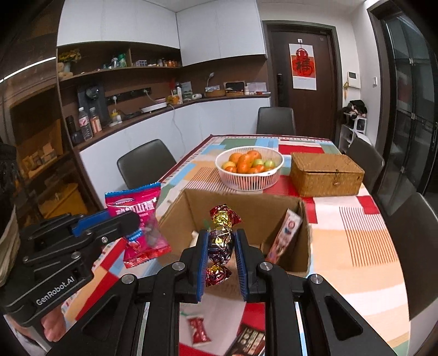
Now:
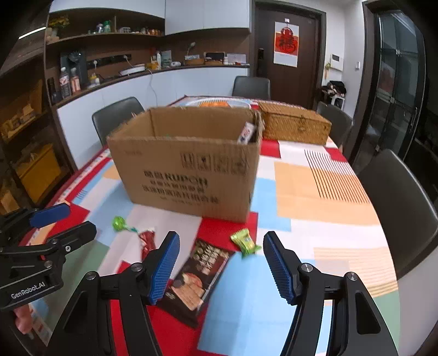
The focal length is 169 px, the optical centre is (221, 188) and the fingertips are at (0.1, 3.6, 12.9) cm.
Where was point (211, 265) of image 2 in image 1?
[255, 347]
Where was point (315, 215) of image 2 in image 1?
[347, 288]
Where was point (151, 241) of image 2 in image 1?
[201, 327]
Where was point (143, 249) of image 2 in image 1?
[194, 335]
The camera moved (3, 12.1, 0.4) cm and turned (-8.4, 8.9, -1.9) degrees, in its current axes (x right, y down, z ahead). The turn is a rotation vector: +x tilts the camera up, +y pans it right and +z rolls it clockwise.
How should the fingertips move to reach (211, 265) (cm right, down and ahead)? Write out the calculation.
In image 1: (255, 347)
Lens distortion: too large to triangulate
Estimated depth ≈ 20.7 cm
Right of the camera ≈ -1.4 cm
Down from the camera ≈ 10.1 cm
Offset = (right, down, depth) - fingertips = (-1.4, 10.1, 20.7) - (0.1, 3.6, 12.9) = (-1.5, 6.5, 7.8) cm
Is that point where the fingertips would close? no
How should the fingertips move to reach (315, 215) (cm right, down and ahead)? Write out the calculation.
In image 1: (347, 288)
Lens distortion: too large to triangulate
Estimated depth ≈ 28.5 cm
Right of the camera ≈ 17.9 cm
Down from the camera ≈ 5.1 cm
Offset = (right, down, depth) - fingertips = (17.9, 5.1, 28.5) - (0.1, 3.6, 12.9) = (17.8, 1.5, 15.6) cm
Is that point where the fingertips would close? no
